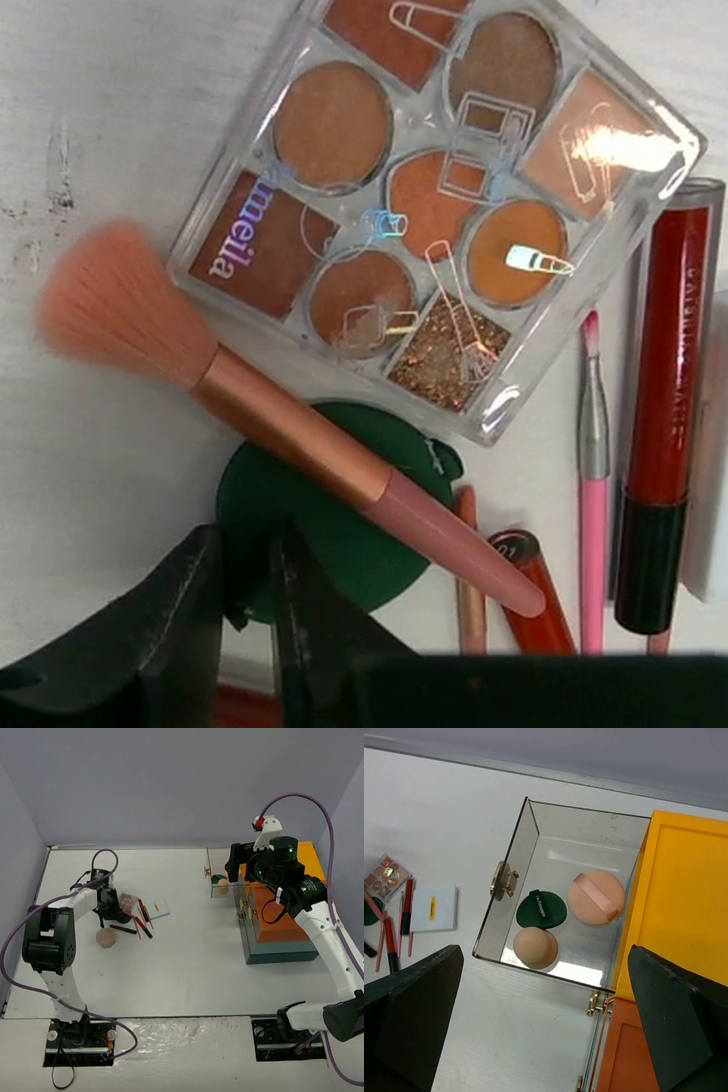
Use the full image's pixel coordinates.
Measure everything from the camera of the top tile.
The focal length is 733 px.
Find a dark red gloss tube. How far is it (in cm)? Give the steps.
Location: (666, 389)
Opposite edges: (633, 422), (693, 429)
Apparent size = √((693 - 633)² + (429 - 422)²) = 60 px
Real size ≈ 1.2 cm
Distance = focal length × real size / apparent size = 733 × 1.2 / 60 = 14.7 cm
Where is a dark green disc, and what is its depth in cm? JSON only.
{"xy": [329, 529], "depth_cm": 14.1}
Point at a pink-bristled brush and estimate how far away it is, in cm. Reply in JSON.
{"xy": [247, 400], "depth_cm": 11.9}
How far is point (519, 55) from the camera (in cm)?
11.5
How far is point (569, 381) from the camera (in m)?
0.148
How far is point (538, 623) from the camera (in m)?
0.162
